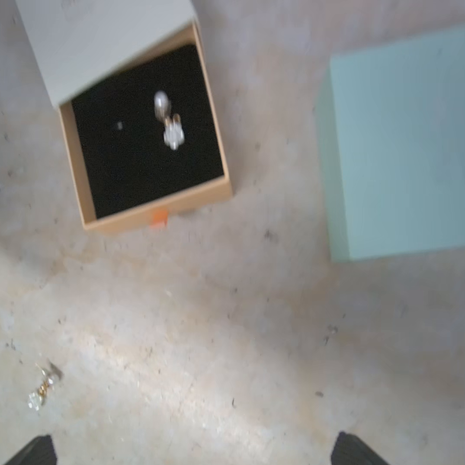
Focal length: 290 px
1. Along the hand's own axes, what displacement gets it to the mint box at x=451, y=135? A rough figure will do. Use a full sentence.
Move the gripper 0.11 m right, 0.08 m up and 0.08 m forward.
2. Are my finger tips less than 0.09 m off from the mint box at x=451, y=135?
No.
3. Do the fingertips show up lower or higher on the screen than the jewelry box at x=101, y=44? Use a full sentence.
In the 2D image, the fingertips appear lower than the jewelry box at x=101, y=44.
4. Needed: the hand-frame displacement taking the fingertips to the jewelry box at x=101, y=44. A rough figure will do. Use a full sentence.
Reaching the jewelry box at x=101, y=44 means the fingers travel 0.05 m left, 0.12 m up and 0.14 m forward.
